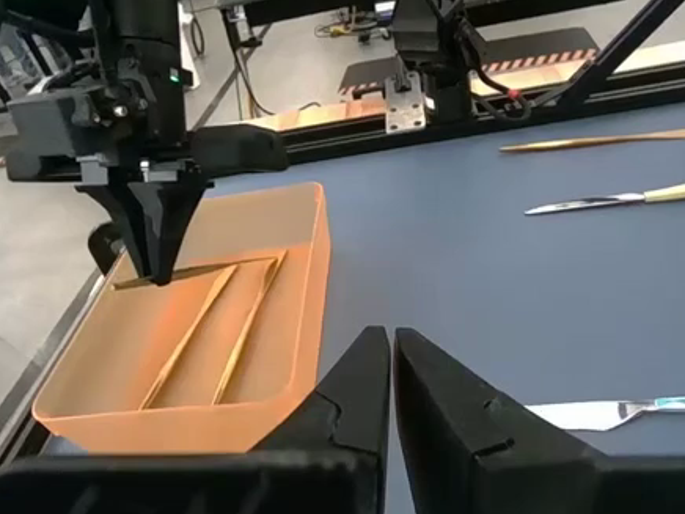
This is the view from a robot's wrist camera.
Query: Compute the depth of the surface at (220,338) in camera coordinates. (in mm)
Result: 447 millimeters
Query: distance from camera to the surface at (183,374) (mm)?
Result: 425 millimeters
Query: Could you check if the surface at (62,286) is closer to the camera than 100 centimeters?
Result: no
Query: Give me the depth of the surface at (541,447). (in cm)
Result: 5.9 centimeters
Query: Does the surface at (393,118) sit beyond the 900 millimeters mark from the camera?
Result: no
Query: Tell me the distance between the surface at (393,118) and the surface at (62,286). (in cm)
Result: 194.4 centimeters
